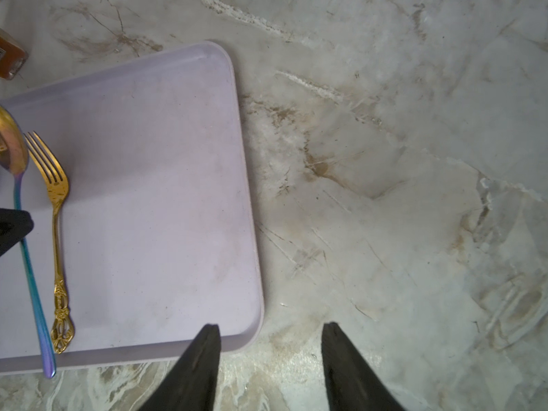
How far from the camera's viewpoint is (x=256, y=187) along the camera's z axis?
215 mm

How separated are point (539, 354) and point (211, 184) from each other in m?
0.288

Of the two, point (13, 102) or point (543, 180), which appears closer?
point (543, 180)

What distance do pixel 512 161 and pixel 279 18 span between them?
235mm

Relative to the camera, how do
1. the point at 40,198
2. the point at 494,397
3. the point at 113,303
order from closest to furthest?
1. the point at 494,397
2. the point at 113,303
3. the point at 40,198

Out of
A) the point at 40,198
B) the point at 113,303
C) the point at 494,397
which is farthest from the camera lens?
the point at 40,198

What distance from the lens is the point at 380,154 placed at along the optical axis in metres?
0.202

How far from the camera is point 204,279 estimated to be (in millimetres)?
213

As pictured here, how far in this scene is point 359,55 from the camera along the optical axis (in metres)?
0.212

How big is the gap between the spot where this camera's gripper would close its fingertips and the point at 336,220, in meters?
0.126

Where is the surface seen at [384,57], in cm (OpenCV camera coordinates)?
(10.0, -12.4, 20.8)

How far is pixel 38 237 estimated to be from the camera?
9.52 inches

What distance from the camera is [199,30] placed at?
0.238m

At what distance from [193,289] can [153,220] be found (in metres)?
0.074

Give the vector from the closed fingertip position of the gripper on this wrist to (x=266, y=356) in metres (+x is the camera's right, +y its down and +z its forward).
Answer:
(-0.006, 0.072, 0.105)

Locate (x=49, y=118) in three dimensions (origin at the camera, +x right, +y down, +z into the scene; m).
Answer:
(-0.248, -0.090, 0.252)

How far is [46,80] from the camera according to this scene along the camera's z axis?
0.261 meters

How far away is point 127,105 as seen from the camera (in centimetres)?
23.9

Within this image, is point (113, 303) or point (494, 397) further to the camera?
point (113, 303)

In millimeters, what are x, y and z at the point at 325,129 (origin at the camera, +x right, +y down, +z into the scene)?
(47, -64, 210)

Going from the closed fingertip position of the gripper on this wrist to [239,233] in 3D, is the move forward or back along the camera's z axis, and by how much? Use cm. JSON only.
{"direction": "forward", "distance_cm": 11.6}

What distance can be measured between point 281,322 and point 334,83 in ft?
0.678

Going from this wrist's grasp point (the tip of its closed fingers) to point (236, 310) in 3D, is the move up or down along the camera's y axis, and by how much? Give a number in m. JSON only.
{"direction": "down", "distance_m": 0.037}

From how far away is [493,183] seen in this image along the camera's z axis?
0.187 meters

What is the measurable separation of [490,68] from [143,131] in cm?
32.1

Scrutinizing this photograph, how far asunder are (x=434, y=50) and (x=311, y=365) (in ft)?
0.904

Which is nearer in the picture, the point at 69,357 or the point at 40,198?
the point at 69,357
